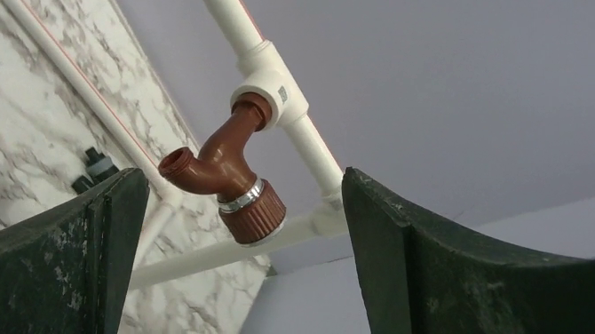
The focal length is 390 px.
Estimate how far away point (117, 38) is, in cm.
74.0
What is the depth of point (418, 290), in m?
0.076
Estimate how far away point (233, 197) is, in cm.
22.3
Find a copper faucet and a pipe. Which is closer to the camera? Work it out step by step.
Copper faucet: pixel (218, 174), depth ≈ 21.5 cm
Pipe: pixel (124, 140), depth ≈ 63.4 cm
Comparison: 21.5 < 63.4
Closer: copper faucet
